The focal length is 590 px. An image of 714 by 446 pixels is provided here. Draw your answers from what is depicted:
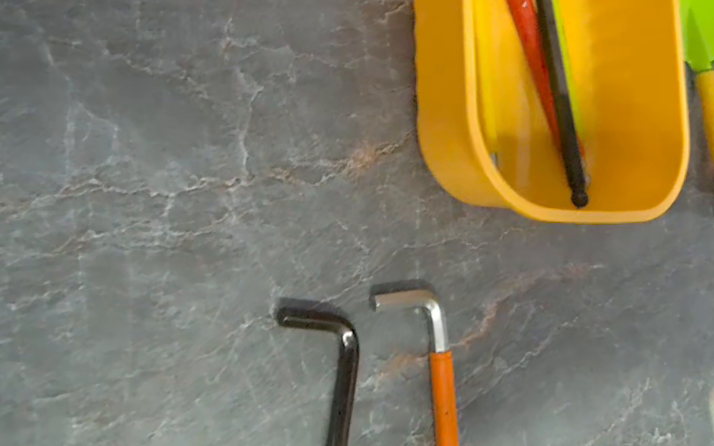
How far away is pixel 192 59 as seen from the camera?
26.8 cm

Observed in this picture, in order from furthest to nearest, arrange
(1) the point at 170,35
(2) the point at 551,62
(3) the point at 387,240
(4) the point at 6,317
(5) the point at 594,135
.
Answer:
(5) the point at 594,135 → (2) the point at 551,62 → (3) the point at 387,240 → (1) the point at 170,35 → (4) the point at 6,317

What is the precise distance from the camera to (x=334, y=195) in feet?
0.975

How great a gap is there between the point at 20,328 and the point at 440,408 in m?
0.190

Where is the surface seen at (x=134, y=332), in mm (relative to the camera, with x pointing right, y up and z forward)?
(-88, -40, 257)

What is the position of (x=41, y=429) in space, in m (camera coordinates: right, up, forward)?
(-0.116, -0.070, 0.243)

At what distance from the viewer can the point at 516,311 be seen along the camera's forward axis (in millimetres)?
347

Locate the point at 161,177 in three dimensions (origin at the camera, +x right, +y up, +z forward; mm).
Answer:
(-82, 20, 262)

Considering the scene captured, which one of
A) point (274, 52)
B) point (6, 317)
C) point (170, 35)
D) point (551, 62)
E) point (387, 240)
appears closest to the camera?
point (6, 317)

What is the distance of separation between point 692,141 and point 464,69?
0.272 meters

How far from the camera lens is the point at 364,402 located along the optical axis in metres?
0.302

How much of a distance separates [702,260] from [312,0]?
339mm

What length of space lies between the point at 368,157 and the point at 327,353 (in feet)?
0.301

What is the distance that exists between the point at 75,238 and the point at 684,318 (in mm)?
387

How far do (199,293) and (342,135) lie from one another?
0.097 meters

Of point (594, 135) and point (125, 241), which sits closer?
point (125, 241)

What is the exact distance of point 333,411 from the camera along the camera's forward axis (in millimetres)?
294

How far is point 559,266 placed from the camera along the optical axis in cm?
36.4

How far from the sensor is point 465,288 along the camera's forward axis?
33.1 cm

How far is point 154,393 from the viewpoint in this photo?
26.1 cm

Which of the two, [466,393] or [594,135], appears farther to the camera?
[594,135]

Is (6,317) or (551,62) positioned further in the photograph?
(551,62)

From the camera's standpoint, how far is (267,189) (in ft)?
0.927
